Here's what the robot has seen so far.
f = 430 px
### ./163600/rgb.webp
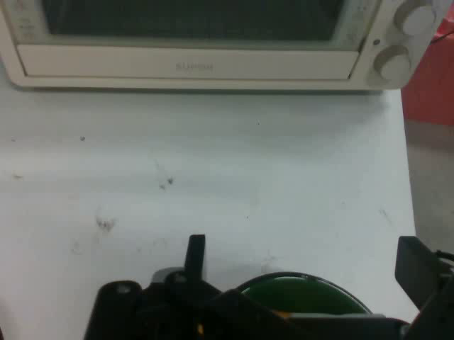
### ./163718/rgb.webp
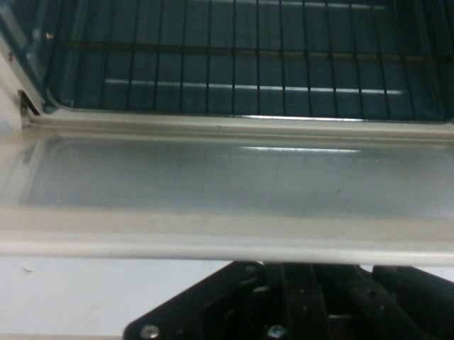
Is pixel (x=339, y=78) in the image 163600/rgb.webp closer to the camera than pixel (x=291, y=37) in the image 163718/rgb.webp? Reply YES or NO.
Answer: NO
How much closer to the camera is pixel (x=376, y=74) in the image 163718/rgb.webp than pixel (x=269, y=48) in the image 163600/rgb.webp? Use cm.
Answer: 7.6 cm
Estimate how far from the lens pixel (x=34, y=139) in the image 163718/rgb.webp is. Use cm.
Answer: 38.0 cm
